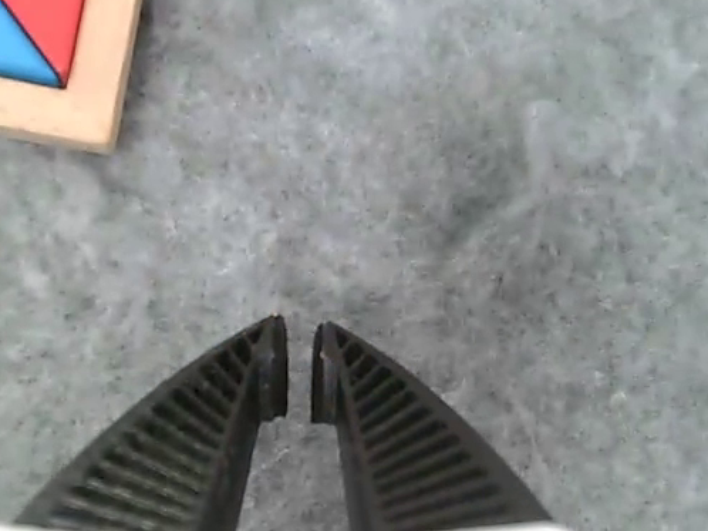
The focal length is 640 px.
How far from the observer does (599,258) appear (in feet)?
0.532

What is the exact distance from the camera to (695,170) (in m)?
0.172

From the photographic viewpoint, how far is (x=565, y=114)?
163 millimetres

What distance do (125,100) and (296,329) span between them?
6.1 centimetres

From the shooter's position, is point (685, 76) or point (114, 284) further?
point (685, 76)

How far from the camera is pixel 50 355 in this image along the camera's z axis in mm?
127

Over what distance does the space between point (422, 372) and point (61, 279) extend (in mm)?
80

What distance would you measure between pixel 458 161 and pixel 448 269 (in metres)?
0.026

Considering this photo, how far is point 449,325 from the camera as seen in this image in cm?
15.0

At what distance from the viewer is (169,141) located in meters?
0.136

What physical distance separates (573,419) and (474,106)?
79mm

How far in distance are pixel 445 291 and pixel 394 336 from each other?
0.054 ft

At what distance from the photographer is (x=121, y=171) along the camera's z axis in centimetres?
13.3

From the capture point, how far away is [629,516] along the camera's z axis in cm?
15.9

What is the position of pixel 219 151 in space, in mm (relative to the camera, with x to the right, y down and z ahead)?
(-29, -25, 139)

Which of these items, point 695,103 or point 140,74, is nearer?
point 140,74

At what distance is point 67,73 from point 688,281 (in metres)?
0.155

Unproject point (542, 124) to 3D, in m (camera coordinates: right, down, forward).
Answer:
(0.047, -0.035, 0.161)

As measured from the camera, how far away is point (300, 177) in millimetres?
143

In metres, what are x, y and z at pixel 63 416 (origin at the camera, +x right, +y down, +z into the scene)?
(-0.057, 0.030, 0.127)

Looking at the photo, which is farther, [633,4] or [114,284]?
[633,4]
